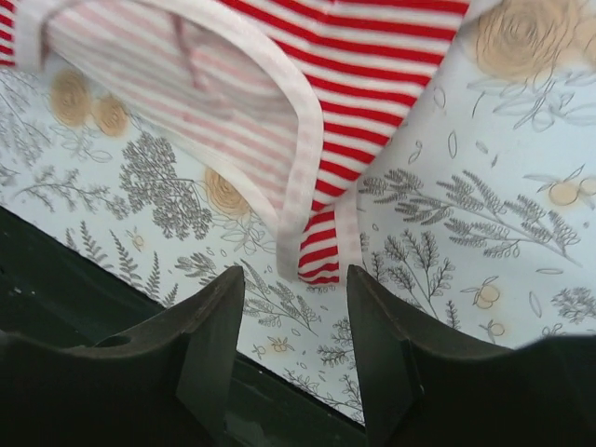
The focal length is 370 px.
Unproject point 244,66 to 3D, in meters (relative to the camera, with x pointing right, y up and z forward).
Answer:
(-0.028, 0.084, 0.189)

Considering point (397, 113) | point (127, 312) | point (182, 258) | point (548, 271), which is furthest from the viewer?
point (127, 312)

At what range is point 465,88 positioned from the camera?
17.7cm

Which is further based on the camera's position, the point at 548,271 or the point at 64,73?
the point at 64,73

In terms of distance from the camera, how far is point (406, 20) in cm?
14.3

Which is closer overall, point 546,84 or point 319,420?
point 546,84

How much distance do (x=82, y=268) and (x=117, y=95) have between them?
15.4 cm

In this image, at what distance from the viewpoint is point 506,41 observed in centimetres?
16.8

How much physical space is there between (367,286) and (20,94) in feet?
1.039

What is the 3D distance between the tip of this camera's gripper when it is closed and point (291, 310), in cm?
9.2

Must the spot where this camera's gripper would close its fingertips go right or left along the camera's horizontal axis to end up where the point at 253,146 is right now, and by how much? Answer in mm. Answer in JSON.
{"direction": "left", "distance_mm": 25}

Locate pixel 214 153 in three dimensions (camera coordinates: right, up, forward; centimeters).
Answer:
(-5.2, 4.6, 22.8)

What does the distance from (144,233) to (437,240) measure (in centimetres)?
19.8

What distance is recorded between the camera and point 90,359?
0.139ft

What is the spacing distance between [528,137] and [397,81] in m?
0.073

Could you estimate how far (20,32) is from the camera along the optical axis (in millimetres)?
190

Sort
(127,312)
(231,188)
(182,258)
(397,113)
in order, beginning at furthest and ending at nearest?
(127,312), (182,258), (231,188), (397,113)

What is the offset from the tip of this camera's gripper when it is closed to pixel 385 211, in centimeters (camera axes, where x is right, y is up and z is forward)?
(4.9, 2.8, 5.3)

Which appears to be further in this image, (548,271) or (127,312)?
(127,312)

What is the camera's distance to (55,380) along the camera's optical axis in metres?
0.040

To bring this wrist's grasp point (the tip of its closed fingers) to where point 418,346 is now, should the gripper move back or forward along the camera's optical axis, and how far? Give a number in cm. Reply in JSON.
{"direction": "back", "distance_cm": 8.0}

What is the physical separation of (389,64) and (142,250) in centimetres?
21.0

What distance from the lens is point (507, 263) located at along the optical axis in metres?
0.185

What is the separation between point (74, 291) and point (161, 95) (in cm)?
19.5

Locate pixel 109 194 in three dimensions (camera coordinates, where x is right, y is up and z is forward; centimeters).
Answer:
(-14.0, 2.5, 27.0)

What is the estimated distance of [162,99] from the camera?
20.7cm

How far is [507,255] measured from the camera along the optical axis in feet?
0.606
